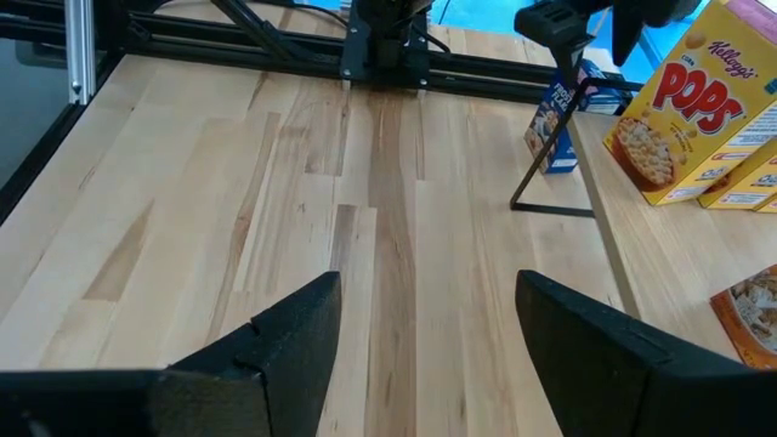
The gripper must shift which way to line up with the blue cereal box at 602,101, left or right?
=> Easy: right.
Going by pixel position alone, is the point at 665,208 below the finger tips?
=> No.
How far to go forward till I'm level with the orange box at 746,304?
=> The orange box at 746,304: 10.4 centimetres.
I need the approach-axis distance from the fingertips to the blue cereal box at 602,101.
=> Roughly 34.0 centimetres.
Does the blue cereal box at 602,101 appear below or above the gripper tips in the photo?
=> The blue cereal box at 602,101 appears above the gripper tips in the photo.
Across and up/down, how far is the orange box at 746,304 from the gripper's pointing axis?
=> Move 19.8 centimetres right and 7.4 centimetres down.
